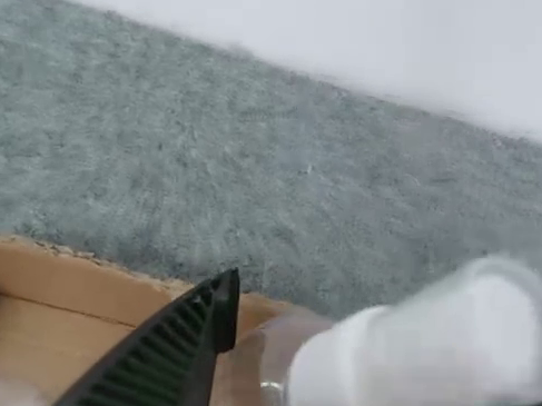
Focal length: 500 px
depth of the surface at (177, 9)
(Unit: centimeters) Approx. 26.9 centimeters
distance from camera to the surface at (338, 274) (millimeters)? Approx. 230 millimeters
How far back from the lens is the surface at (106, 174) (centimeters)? Approx. 23.2 centimeters
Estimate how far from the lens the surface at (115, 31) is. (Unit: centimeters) Approx. 27.2 centimeters
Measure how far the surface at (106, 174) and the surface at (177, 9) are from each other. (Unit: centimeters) Approx. 10.1 centimeters
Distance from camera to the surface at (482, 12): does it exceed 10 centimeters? Yep
